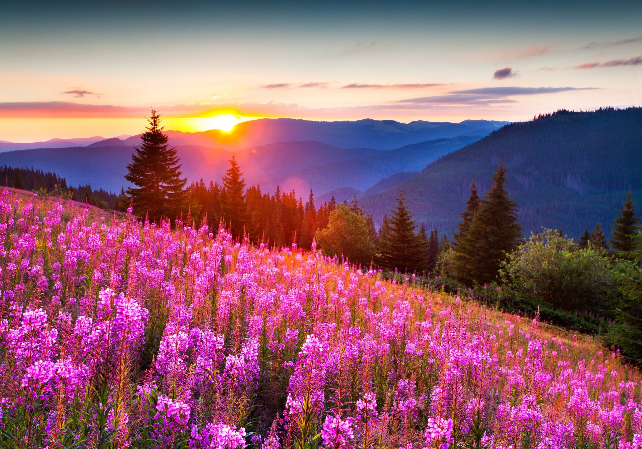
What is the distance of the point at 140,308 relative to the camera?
315cm

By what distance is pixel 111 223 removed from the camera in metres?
11.8

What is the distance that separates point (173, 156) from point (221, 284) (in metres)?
41.9

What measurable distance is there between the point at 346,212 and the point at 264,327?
49.1 metres

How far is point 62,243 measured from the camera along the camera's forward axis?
25.7 ft

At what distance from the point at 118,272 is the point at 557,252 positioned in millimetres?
34202

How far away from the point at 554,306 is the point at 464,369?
2887cm

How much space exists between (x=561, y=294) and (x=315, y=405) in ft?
110

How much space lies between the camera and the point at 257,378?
419 cm

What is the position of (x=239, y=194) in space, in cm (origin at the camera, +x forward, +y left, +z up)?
(5044, 1190, 440)

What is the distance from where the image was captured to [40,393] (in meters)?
2.56

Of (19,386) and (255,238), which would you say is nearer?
(19,386)

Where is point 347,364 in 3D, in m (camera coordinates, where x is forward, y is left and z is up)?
(4.42, -0.34, -1.80)

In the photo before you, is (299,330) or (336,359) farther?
(299,330)

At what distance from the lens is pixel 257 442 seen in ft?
11.9

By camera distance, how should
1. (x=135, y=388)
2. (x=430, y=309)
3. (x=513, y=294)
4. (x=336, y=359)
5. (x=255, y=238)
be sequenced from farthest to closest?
(x=255, y=238), (x=513, y=294), (x=430, y=309), (x=336, y=359), (x=135, y=388)

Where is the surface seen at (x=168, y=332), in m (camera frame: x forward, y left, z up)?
(3.49, 1.55, -1.09)

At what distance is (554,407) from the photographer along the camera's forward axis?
5137mm

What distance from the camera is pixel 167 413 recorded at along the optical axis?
2.66 m

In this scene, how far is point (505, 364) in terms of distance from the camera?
7.48 m

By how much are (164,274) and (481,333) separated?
23.8 feet

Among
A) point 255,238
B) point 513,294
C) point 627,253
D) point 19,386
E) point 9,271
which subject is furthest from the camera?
point 255,238

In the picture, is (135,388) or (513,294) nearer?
(135,388)
